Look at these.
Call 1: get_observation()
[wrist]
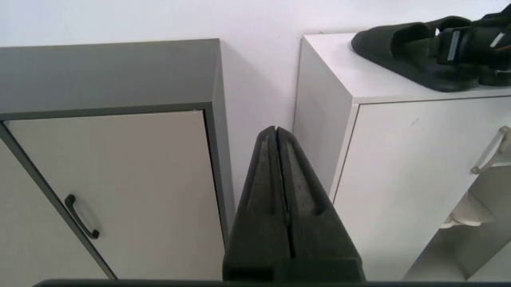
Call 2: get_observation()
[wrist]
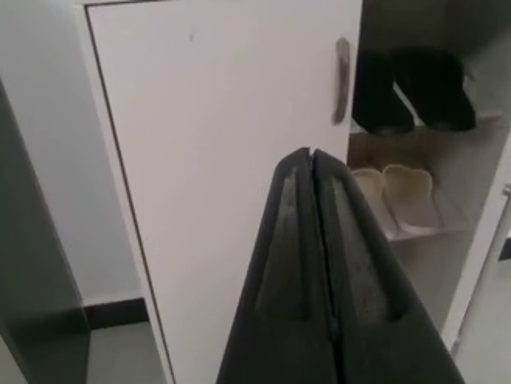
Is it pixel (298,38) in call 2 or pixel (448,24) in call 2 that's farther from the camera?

Pixel (448,24) in call 2.

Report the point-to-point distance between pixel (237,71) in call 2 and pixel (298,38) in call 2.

65 mm.

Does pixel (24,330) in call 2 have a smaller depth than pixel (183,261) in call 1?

Nope.

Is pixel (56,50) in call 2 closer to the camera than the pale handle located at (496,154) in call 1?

Nope.

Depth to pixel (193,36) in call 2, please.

449 mm.

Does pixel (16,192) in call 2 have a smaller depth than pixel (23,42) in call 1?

Nope.

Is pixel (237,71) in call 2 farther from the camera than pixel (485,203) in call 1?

Nope.

